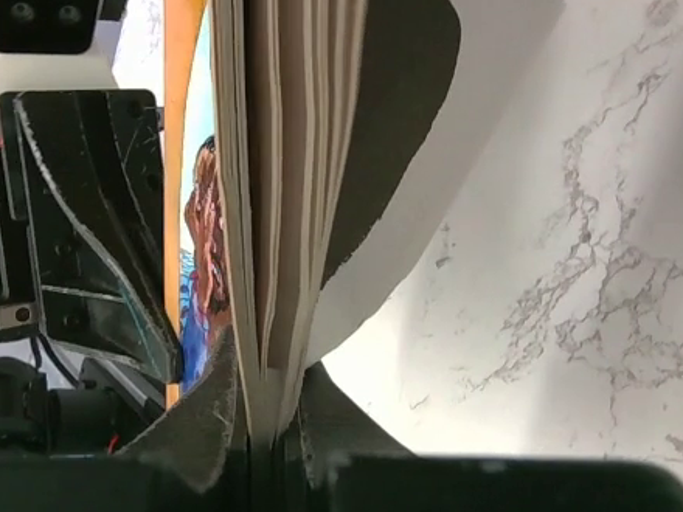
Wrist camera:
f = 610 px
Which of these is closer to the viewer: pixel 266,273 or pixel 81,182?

Pixel 266,273, it seems.

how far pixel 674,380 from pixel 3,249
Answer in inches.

roughly 10.4 in

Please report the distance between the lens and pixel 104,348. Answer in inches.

Its depth is about 8.1 in.

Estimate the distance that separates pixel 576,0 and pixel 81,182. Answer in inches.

I'd say 9.5 in.

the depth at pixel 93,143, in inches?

Approximately 8.8 in.

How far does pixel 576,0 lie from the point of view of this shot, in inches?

About 11.7 in from the camera.

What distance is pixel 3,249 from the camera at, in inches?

Around 8.8 in.

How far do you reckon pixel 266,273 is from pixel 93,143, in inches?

6.6 in

